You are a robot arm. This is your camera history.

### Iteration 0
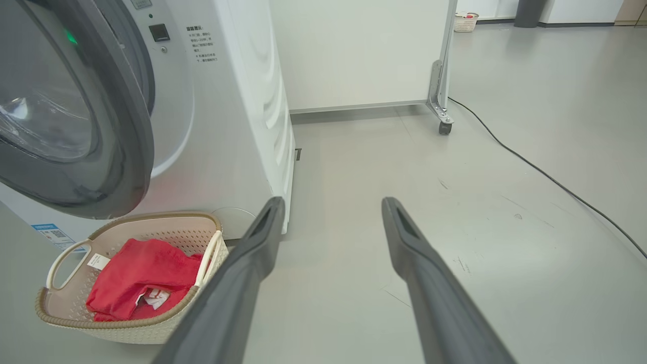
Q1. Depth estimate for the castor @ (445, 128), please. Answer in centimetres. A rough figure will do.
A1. 90

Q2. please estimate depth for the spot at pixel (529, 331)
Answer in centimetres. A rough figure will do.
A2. 40

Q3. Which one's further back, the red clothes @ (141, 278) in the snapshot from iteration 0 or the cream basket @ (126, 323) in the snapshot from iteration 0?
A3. red clothes


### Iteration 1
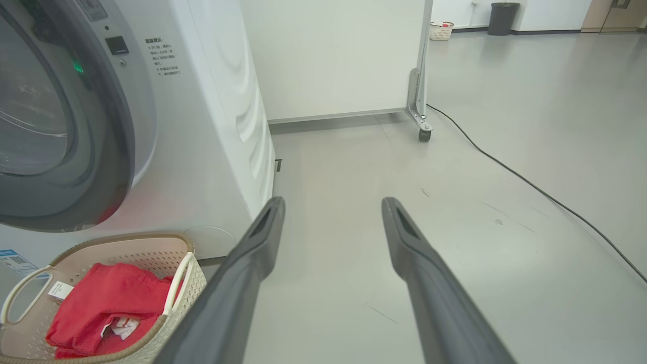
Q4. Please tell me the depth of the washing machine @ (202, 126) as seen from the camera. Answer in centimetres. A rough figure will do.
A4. 36

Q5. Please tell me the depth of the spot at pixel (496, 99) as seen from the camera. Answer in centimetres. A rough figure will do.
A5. 120

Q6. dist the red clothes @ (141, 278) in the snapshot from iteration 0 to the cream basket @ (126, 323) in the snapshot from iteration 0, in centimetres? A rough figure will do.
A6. 9

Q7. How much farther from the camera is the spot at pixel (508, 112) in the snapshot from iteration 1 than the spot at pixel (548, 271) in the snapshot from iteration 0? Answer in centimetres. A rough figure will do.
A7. 59

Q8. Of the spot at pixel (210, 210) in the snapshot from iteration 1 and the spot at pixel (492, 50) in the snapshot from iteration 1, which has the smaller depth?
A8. spot at pixel (210, 210) in the snapshot from iteration 1

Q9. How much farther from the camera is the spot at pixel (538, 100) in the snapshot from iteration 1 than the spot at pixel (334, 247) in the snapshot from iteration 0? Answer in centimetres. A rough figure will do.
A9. 57

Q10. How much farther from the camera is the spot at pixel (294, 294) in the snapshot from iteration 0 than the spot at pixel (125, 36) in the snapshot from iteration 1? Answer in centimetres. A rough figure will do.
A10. 21

